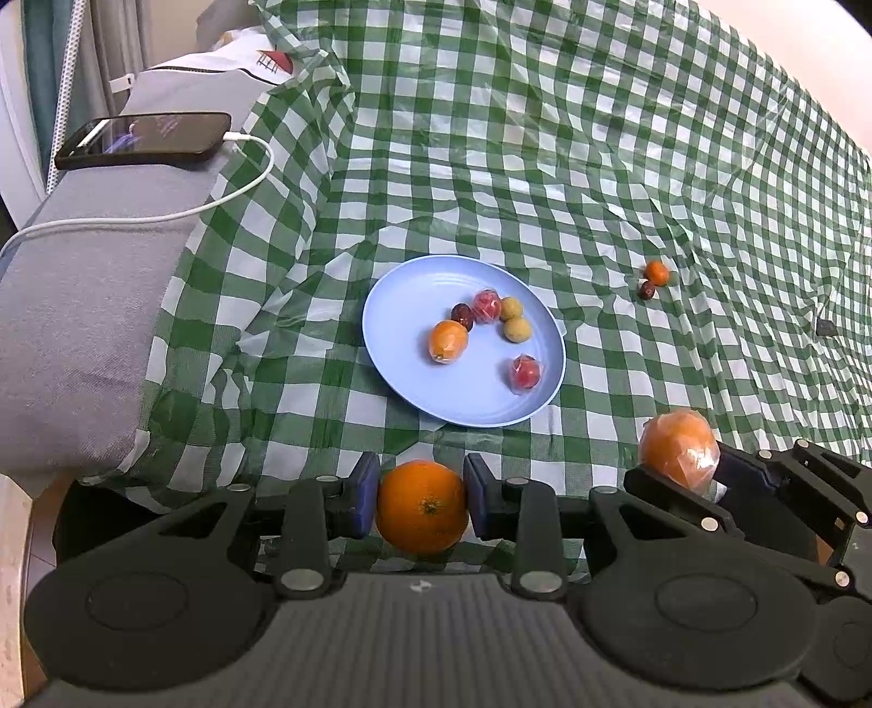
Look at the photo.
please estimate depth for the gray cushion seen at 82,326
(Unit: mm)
170 mm
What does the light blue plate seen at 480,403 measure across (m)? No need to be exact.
0.20 m
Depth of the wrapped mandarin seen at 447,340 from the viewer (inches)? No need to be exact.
14 in
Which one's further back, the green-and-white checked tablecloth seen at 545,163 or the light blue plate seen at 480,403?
the green-and-white checked tablecloth
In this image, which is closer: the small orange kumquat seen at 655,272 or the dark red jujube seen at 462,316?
the dark red jujube
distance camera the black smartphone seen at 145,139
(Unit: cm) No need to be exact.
24 cm
